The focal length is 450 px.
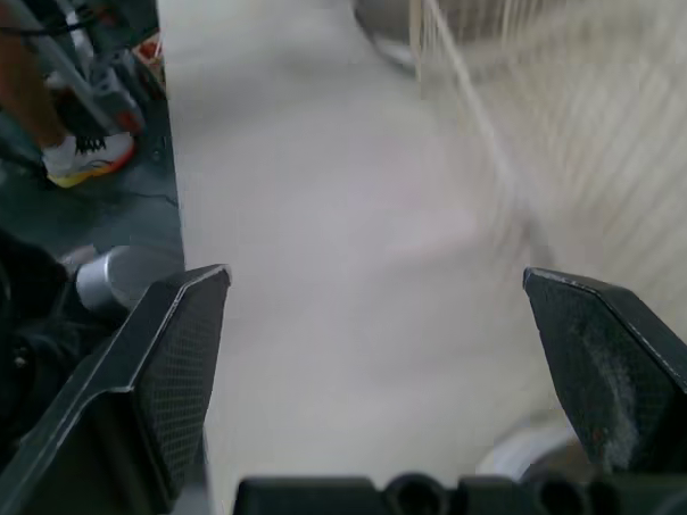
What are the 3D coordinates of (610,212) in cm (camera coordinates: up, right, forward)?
(2.7, 15.9, 25.6)

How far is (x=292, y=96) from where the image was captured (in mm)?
370

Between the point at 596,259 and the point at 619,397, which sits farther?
the point at 596,259

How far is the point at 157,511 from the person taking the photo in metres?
0.07

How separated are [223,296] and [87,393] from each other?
43mm

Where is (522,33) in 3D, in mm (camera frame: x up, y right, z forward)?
(176, 140, 339)

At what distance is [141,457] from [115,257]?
1.404 ft

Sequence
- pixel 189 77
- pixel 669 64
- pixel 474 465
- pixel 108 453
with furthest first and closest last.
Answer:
pixel 189 77 → pixel 669 64 → pixel 474 465 → pixel 108 453

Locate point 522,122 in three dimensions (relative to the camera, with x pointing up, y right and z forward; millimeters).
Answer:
(95, 125, 304)

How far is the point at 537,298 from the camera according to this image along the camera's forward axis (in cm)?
9.9

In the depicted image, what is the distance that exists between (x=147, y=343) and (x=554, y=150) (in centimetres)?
29.1

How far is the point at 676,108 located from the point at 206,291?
0.33 metres

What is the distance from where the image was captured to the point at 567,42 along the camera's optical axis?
32.6 centimetres

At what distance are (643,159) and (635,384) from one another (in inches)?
10.18

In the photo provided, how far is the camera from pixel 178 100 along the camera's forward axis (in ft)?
1.32

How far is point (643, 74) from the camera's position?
29.5cm

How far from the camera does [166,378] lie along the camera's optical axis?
67 millimetres

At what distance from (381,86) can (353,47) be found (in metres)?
0.06

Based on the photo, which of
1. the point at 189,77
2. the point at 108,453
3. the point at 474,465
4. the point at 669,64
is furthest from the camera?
the point at 189,77

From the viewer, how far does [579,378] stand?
8.0 cm

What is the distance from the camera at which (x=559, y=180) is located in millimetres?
276

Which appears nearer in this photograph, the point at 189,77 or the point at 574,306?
the point at 574,306

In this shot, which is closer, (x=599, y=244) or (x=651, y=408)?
(x=651, y=408)
